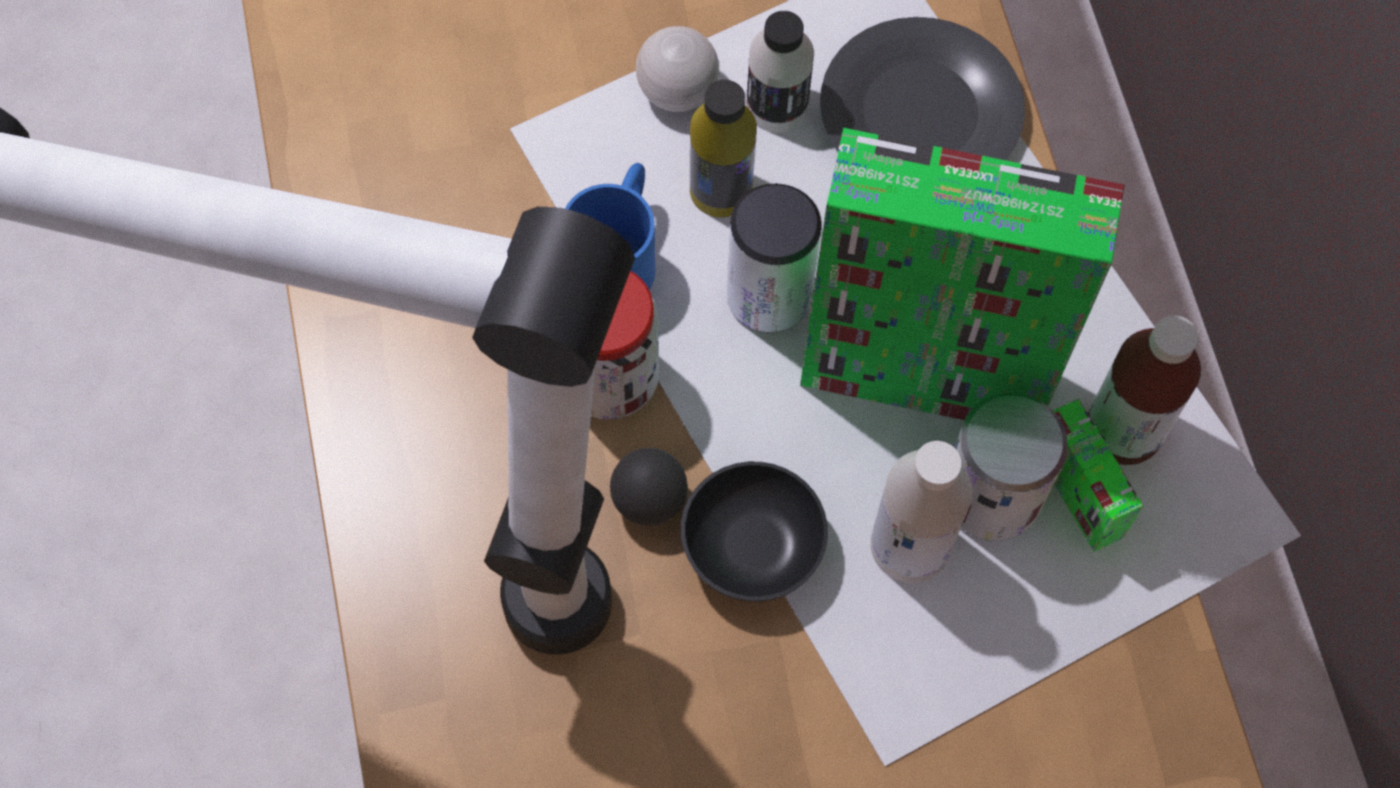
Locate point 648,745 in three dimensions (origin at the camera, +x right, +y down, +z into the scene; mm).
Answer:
(-36, 247, 1390)

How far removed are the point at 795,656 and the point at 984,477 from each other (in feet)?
0.630

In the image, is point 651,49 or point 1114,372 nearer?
point 1114,372

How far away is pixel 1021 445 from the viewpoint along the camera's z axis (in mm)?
1363

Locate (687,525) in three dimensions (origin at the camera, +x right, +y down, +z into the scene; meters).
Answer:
(-0.009, 0.095, 1.426)

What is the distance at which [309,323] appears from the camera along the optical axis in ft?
4.975

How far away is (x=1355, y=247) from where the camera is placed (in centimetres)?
181.7

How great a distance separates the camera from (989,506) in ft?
4.552

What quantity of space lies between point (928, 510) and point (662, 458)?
0.682 ft

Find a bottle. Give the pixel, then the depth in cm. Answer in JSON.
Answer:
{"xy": [1147, 389], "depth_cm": 136.5}

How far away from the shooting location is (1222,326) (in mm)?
2187

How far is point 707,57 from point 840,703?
51.1cm

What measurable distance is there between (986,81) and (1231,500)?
0.390m

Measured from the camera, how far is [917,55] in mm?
1609

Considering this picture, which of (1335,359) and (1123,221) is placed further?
(1123,221)

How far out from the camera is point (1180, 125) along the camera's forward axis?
219.3 cm

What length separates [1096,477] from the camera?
4.588 ft

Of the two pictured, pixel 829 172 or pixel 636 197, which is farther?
pixel 829 172
